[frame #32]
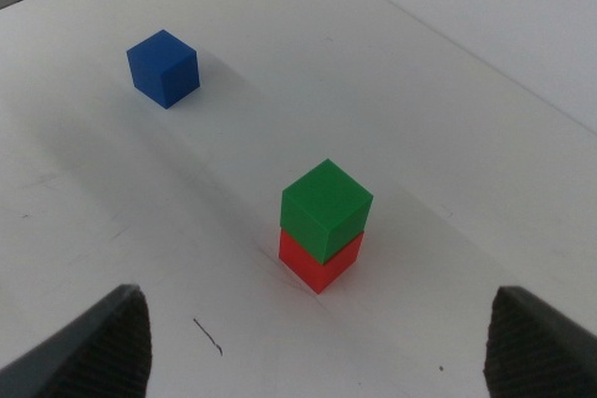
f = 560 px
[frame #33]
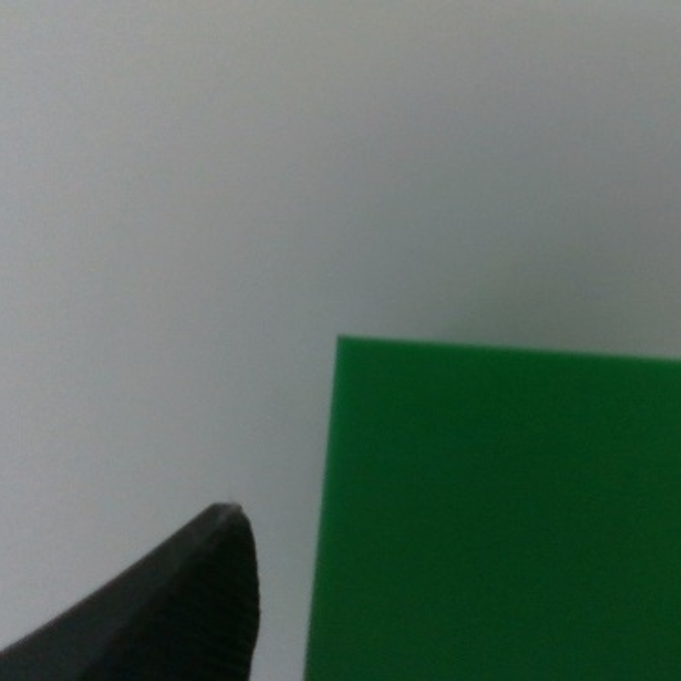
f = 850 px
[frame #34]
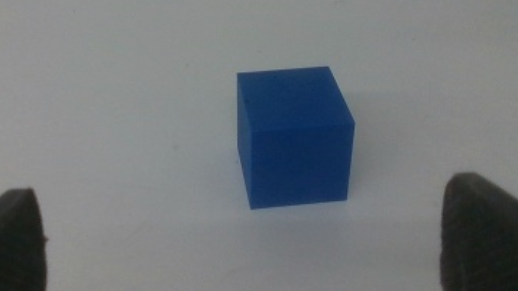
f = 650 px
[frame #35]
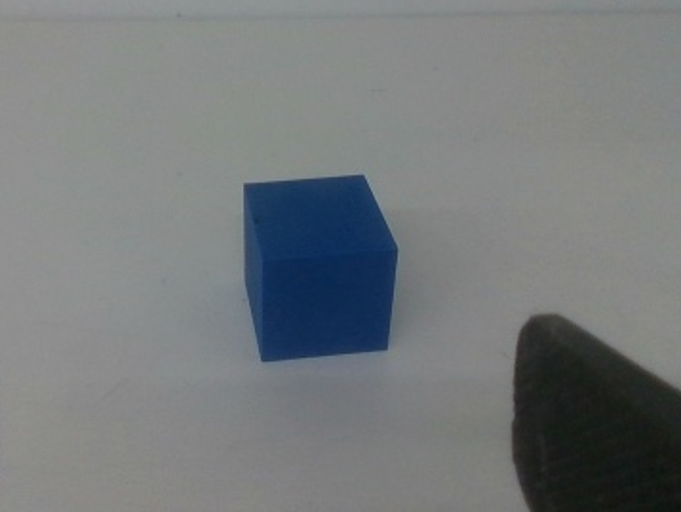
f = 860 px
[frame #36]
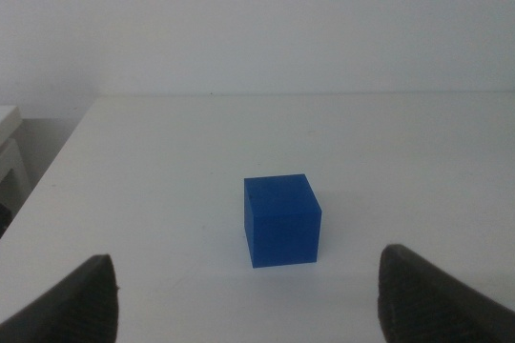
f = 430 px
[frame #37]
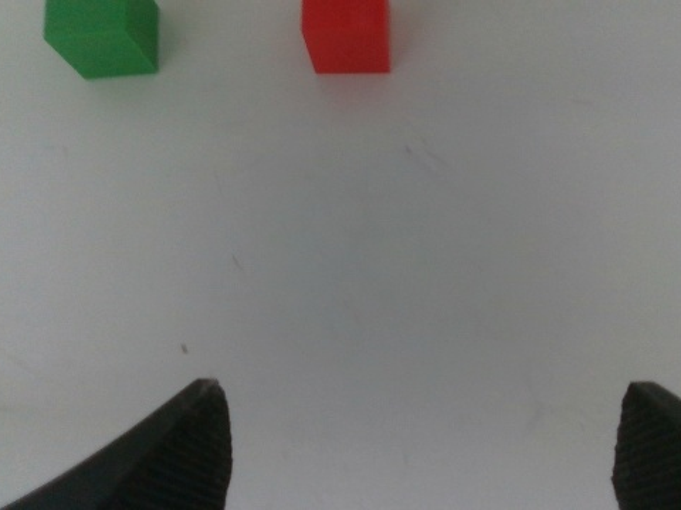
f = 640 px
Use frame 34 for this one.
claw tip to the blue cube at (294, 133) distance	191 millimetres
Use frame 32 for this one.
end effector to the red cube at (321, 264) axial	293 millimetres
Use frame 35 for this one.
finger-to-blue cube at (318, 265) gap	192 millimetres
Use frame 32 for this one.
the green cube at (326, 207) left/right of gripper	Right
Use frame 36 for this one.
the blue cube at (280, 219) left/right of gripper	Right
